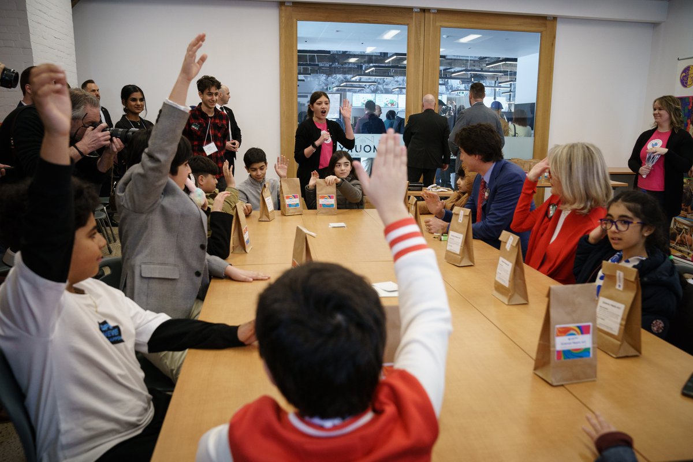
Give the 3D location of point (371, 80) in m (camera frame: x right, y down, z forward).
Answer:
(0.33, -2.02, 6.79)

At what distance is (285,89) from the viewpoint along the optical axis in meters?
6.36

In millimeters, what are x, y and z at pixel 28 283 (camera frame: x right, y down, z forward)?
(-602, 99, 957)

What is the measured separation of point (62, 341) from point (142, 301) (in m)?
0.73

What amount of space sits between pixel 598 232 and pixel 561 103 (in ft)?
18.9

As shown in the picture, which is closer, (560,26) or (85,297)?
(85,297)

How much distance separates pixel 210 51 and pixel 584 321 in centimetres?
591

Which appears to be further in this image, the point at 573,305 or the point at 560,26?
the point at 560,26

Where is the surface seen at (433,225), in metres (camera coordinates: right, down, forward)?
(0.50, -0.03, 2.92)

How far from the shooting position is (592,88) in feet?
23.5

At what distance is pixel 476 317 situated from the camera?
1.71 metres

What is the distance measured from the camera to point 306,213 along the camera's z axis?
364 centimetres

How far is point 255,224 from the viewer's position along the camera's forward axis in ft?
10.6

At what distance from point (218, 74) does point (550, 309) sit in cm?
584

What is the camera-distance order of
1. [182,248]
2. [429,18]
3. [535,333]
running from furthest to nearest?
[429,18] > [182,248] > [535,333]

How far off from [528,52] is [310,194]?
15.1 ft

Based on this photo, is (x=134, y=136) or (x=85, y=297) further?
(x=134, y=136)

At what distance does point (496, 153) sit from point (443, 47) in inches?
169

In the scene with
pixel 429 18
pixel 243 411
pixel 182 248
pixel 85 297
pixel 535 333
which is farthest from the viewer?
pixel 429 18

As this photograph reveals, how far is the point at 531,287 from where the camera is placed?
201cm

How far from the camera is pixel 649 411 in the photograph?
3.77 feet

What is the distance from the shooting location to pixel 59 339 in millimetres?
1110

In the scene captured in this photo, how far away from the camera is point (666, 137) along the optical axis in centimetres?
500
